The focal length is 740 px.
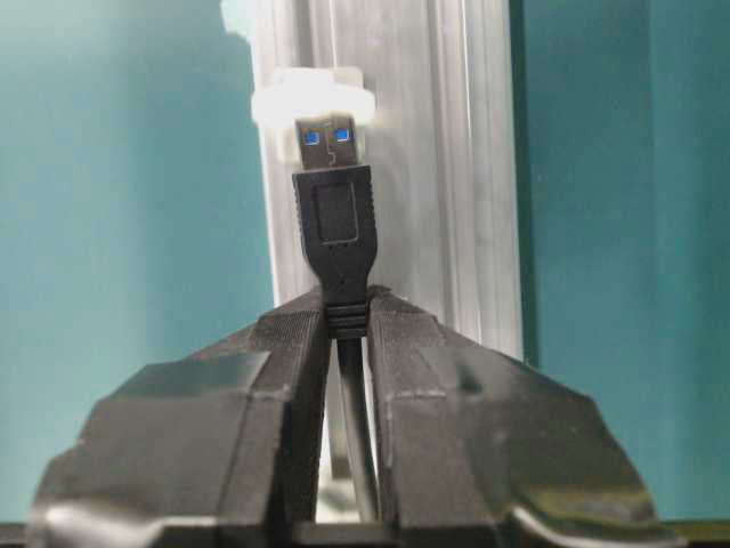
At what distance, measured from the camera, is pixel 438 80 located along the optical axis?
0.18 metres

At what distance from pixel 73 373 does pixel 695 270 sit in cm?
17.5

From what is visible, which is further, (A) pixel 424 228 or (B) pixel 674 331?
(B) pixel 674 331

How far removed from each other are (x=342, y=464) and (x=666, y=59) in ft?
0.45

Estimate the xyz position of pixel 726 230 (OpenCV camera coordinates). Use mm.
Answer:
(100, -15, 202)

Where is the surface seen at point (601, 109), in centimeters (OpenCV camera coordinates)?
(6.4, -4.7, 19.8)

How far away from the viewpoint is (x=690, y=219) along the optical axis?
202 mm

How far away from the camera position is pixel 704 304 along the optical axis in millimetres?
205

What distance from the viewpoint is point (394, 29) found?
183 mm

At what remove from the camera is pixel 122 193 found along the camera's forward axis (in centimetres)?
20.1

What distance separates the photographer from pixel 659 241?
0.20 meters

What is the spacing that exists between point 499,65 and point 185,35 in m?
0.08

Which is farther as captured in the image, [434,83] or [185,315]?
[185,315]

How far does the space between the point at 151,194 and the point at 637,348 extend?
0.14 meters

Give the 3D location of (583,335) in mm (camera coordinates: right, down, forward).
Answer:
(62, 14, 205)

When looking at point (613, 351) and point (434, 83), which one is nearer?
point (434, 83)

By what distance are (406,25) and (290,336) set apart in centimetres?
10.1

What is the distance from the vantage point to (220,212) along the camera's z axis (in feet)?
0.66

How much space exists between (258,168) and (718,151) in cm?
12.4

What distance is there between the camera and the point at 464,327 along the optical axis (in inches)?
7.30

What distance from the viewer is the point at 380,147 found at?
0.605 ft
